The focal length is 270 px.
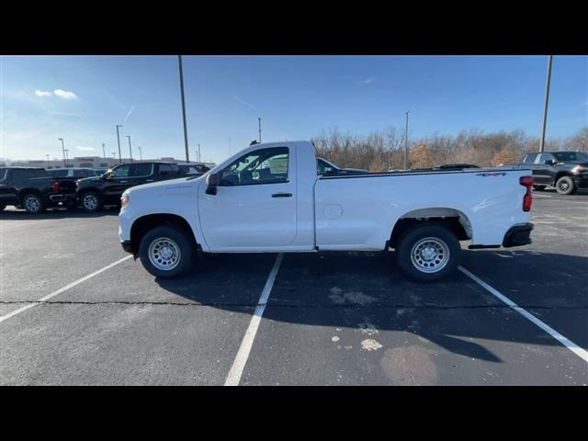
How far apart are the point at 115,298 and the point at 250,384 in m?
2.74

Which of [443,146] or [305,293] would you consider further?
[443,146]

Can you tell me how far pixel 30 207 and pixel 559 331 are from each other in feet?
56.5

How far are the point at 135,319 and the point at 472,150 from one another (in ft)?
200

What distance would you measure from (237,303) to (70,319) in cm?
204

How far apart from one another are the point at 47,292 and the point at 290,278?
12.1 ft

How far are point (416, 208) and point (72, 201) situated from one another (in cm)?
1445

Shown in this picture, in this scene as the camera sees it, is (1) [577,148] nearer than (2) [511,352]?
No

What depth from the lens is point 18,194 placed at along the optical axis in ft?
39.2

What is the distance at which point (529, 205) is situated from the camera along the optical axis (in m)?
3.86

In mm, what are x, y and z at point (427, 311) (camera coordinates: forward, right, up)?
(3322, 1627, -1113)

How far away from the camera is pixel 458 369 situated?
7.82 feet

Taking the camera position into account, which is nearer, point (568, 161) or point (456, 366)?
point (456, 366)

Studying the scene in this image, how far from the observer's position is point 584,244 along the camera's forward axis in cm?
576

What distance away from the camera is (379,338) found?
286 centimetres

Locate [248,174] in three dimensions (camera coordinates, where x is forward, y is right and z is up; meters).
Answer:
(4.26, -0.71, 0.72)

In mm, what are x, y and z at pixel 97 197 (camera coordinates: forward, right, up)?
(11750, -8444, 969)

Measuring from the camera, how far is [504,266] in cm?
470

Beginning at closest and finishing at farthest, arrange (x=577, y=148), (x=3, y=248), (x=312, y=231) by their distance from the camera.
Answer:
(x=312, y=231), (x=3, y=248), (x=577, y=148)

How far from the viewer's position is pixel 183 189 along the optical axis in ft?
13.8

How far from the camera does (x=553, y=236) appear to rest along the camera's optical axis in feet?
21.0

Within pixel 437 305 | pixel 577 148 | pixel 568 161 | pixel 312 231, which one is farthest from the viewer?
pixel 577 148

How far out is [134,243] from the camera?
4484 millimetres
